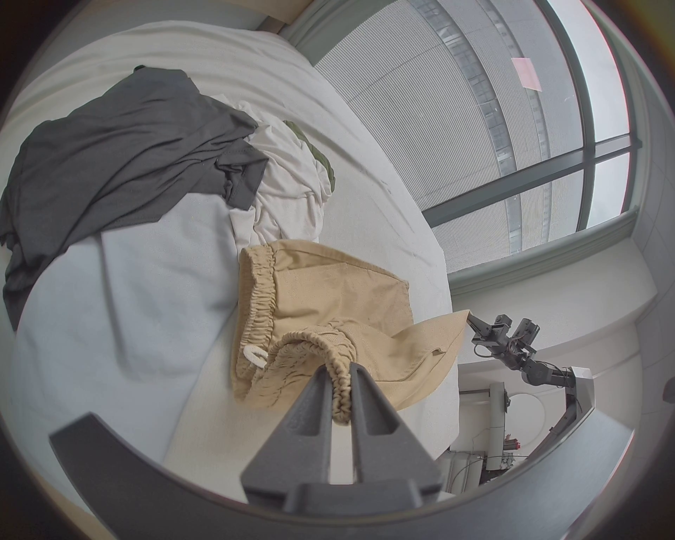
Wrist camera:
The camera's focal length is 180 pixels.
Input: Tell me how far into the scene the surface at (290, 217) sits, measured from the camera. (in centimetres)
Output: 22cm
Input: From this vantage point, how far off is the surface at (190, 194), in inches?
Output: 5in
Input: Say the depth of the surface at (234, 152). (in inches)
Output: 7in
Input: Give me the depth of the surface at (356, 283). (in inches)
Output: 13in
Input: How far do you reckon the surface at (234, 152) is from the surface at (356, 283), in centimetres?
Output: 27cm
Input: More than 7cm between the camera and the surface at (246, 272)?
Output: Yes
